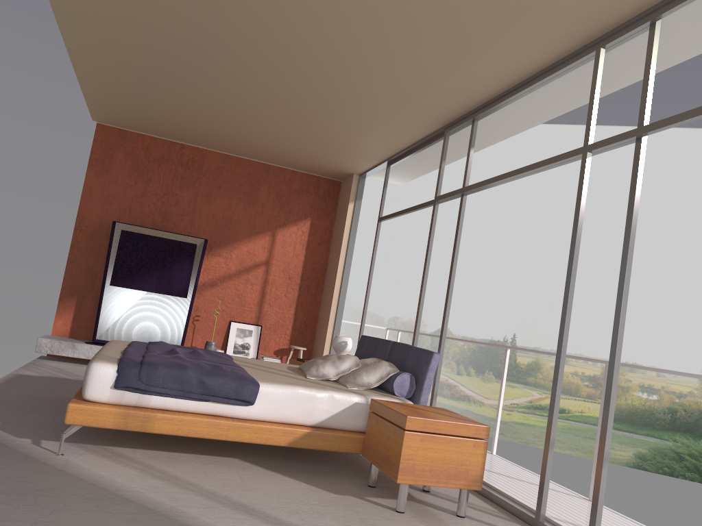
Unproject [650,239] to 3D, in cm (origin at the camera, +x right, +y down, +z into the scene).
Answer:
(1114, -88, 2263)

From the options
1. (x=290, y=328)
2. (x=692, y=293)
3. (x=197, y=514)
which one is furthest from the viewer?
(x=692, y=293)

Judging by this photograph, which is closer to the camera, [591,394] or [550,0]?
[550,0]

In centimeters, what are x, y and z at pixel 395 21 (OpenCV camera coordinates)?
(31, -168, 423)

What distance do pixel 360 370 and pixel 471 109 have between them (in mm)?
2607

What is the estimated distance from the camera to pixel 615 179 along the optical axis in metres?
23.4

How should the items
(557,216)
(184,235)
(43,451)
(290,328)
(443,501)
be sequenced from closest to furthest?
(43,451), (443,501), (184,235), (290,328), (557,216)

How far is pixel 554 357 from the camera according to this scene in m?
23.2

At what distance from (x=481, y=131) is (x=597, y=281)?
18878mm

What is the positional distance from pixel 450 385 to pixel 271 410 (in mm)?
21277

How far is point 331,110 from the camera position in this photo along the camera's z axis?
20.4ft

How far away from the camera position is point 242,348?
8.53 metres

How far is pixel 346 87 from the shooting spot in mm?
5543

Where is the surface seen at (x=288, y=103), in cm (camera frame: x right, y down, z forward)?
(-64, -163, 623)

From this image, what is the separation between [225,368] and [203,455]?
61 centimetres

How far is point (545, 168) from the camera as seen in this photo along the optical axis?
173 inches

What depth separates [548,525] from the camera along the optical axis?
11.8 feet

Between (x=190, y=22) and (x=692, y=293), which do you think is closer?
(x=190, y=22)

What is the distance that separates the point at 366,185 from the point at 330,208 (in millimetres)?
18276

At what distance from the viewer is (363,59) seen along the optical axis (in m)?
4.91

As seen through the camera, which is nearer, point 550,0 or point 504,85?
point 550,0

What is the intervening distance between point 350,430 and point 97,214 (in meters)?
5.47

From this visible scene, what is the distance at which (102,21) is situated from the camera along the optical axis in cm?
502
